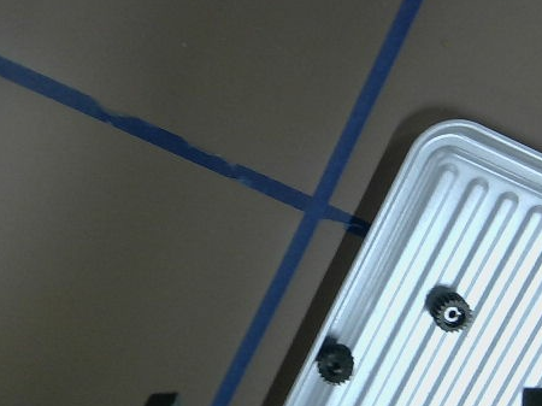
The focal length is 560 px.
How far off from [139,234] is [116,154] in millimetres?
46

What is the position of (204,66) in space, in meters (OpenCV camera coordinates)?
(-0.036, -0.074, 0.303)

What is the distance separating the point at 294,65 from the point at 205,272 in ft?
0.42

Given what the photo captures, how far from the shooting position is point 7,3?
0.30 meters

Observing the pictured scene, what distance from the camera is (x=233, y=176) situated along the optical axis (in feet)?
1.03

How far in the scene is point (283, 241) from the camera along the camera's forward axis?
32.1 cm

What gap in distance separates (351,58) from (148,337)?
199 millimetres

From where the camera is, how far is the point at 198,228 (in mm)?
321

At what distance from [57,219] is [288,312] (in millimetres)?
141

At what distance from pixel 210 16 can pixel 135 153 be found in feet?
0.28

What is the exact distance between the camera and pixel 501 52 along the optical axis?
299mm

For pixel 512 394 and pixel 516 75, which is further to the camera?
pixel 512 394

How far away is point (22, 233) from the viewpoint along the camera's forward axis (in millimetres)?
323

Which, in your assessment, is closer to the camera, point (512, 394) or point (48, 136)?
point (48, 136)

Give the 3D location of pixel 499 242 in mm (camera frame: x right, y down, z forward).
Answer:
(134, 23, 318)

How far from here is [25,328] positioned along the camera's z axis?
33.5 cm

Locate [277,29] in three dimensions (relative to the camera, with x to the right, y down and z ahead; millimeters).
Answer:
(4, -93, 299)

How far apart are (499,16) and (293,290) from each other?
0.19m

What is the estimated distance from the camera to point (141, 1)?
0.30 metres

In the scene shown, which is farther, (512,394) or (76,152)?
(512,394)

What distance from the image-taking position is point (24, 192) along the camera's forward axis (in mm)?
319
